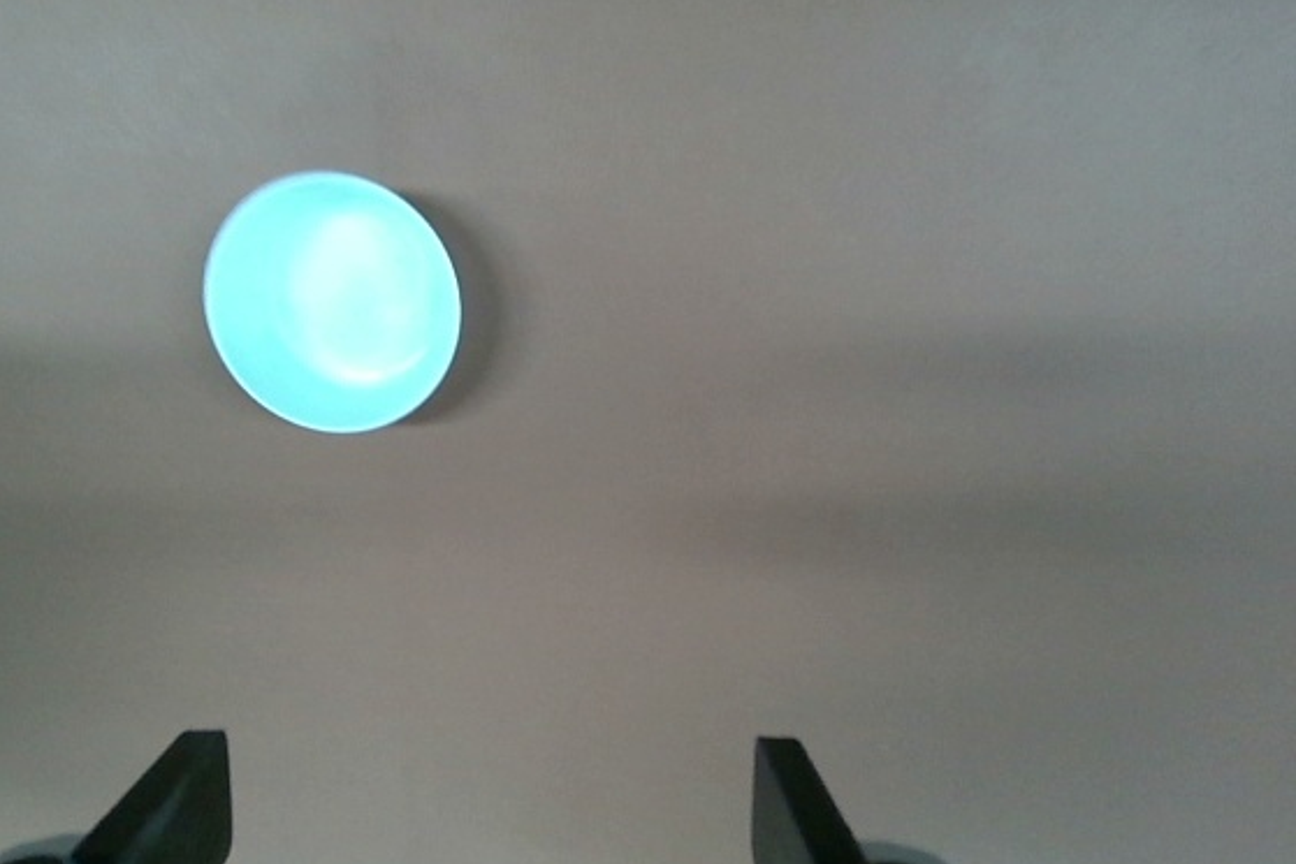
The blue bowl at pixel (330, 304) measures 12 centimeters across.
